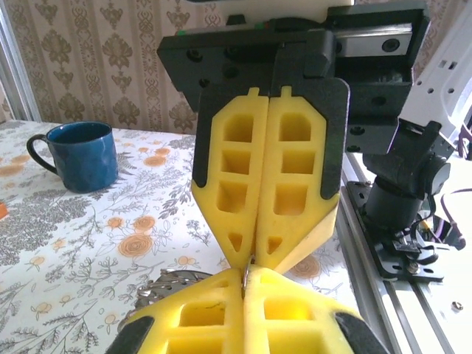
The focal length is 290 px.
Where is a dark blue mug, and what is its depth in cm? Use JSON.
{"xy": [82, 149], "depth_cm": 39.2}
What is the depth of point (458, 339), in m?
0.268
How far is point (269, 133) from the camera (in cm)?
9.7
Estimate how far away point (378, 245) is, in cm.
35.2
